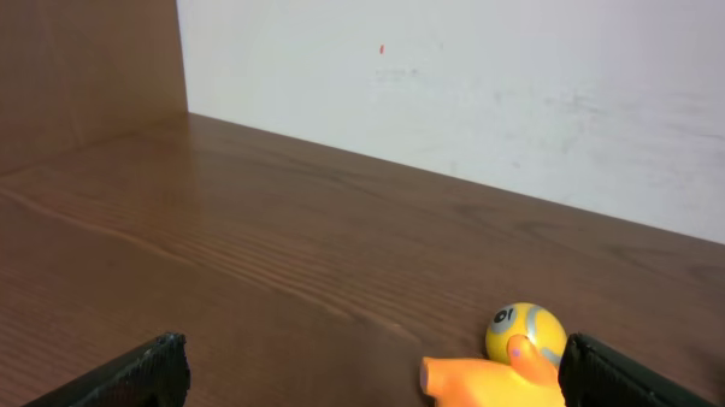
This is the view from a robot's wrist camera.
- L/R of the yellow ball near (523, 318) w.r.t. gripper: right
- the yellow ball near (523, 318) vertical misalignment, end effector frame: 117 mm down
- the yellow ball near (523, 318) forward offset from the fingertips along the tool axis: 150 mm
